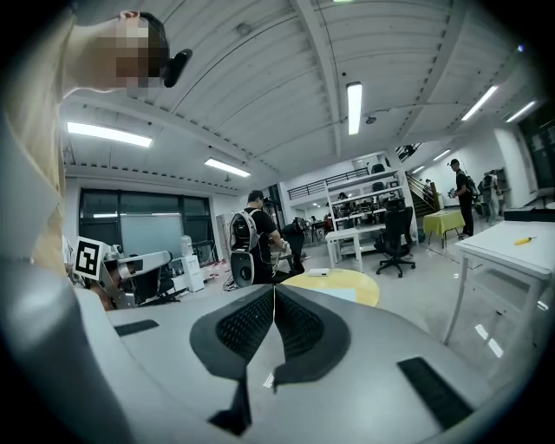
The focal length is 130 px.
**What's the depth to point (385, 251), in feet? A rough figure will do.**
5

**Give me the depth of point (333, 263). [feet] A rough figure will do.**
7

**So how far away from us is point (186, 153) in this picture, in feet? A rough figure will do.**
7

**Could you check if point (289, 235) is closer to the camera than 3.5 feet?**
No.

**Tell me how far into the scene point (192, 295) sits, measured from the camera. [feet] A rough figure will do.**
8

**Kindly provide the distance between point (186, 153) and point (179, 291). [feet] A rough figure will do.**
10

